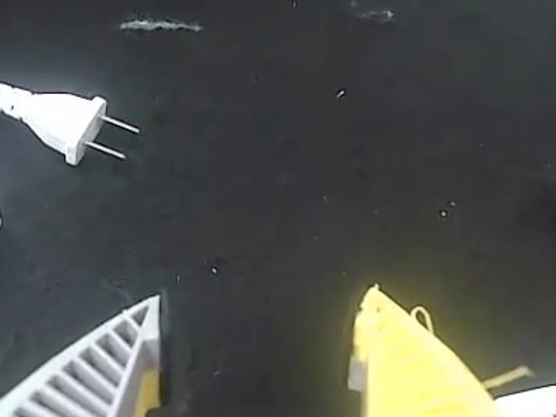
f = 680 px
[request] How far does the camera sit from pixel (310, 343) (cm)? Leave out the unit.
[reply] 20
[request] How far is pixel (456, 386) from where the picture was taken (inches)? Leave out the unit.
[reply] 4
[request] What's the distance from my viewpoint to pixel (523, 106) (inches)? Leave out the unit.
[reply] 11
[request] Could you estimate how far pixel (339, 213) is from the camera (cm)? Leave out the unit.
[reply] 23
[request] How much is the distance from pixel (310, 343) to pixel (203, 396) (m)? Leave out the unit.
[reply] 0.04
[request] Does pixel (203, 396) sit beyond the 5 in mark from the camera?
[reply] Yes
